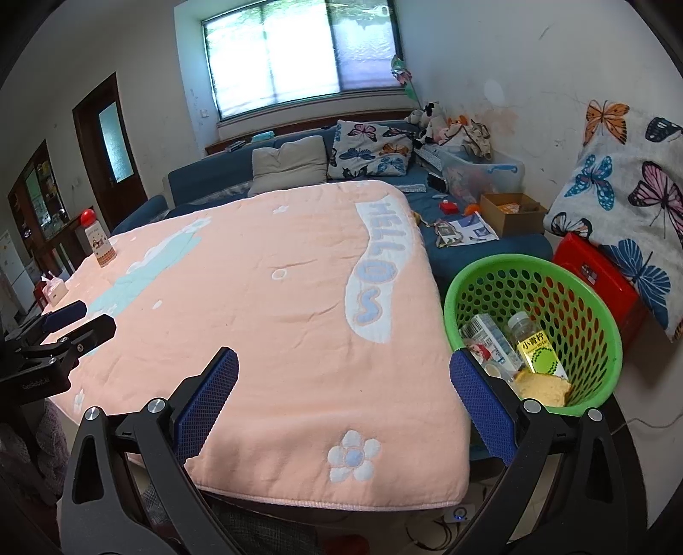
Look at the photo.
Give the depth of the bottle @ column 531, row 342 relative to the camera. 31.9 centimeters
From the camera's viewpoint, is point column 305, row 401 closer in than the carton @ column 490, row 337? yes
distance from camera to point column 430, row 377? 22.3 centimeters
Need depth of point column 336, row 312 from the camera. 31.3 centimeters
